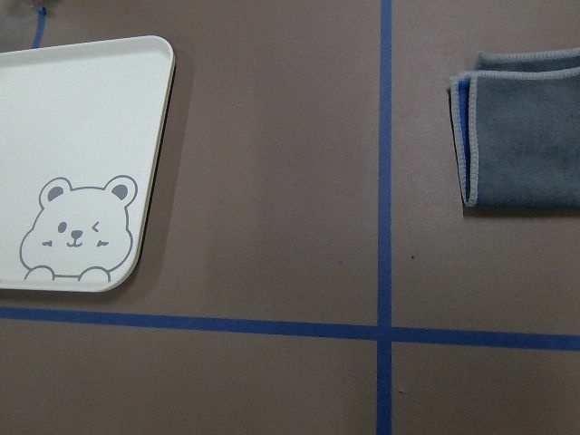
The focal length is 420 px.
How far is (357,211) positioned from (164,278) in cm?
16.9

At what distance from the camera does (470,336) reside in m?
0.289

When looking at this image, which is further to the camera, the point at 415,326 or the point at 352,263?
the point at 352,263

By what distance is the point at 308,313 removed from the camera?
31.7 cm

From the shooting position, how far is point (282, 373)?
0.306 metres

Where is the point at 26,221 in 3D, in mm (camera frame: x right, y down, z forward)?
(-252, 5, 398)

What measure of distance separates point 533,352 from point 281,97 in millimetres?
286

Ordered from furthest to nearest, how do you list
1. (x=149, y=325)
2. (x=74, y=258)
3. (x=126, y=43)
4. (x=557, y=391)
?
(x=126, y=43) > (x=74, y=258) > (x=149, y=325) > (x=557, y=391)

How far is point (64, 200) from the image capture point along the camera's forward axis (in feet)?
1.304

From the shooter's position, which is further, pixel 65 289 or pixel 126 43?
pixel 126 43

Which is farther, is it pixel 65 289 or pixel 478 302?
pixel 65 289

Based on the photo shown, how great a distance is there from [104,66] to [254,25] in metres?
0.167

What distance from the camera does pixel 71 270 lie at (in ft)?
1.212

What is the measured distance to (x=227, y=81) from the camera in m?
0.408

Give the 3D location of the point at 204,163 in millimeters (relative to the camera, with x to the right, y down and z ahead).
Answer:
(-79, -48, 382)

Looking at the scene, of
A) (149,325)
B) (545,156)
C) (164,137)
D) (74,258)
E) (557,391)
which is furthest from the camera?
(164,137)

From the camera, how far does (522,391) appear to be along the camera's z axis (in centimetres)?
27.1

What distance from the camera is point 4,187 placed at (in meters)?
0.419

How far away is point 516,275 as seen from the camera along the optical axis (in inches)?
11.64

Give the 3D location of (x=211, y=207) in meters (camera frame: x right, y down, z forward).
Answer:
(-0.069, -0.008, 0.365)

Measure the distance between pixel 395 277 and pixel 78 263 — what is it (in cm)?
27.2

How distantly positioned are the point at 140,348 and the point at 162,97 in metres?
0.233

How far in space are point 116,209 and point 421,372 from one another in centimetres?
28.9
